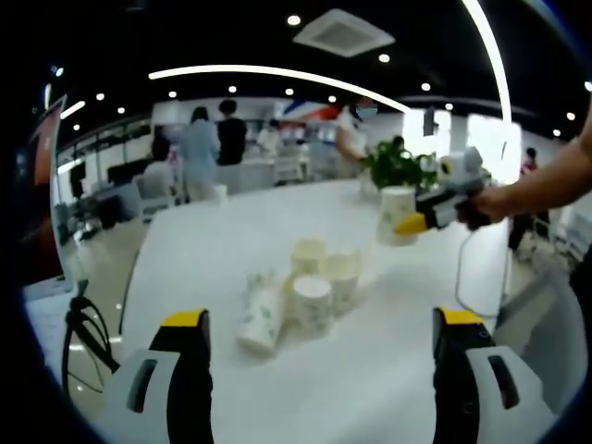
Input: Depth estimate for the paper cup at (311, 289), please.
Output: 26.3 centimetres
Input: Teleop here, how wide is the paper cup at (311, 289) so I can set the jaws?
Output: 5.0 centimetres
